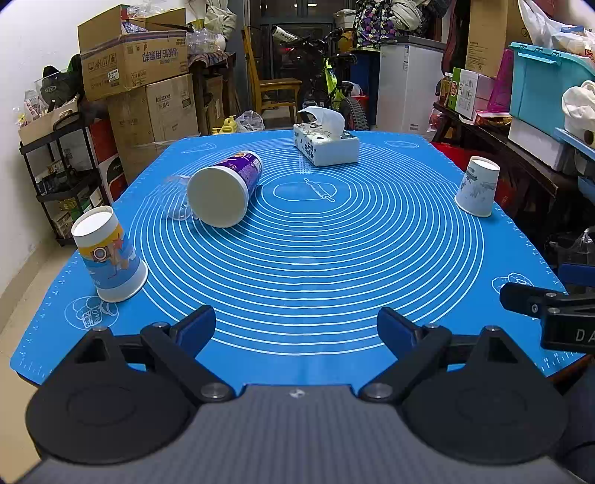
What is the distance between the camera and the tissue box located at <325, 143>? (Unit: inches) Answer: 18.3 in
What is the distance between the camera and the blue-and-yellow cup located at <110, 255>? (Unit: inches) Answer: 8.8 in
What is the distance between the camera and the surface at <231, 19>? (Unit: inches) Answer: 57.0 in
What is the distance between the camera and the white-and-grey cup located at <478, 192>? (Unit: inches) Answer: 13.7 in
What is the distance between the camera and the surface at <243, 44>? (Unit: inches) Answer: 68.6 in
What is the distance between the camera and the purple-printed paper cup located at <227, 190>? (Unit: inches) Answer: 12.5 in
